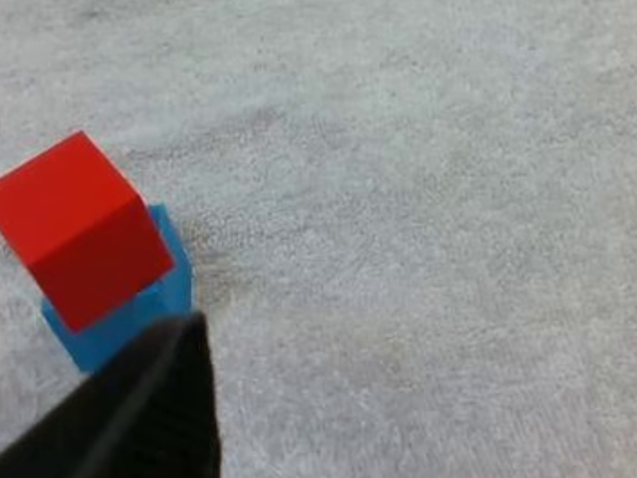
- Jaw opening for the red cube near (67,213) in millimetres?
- Approximately 39 millimetres
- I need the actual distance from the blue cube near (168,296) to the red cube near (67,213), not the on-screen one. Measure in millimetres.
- Approximately 52 millimetres
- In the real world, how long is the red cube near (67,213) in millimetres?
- Approximately 55 millimetres
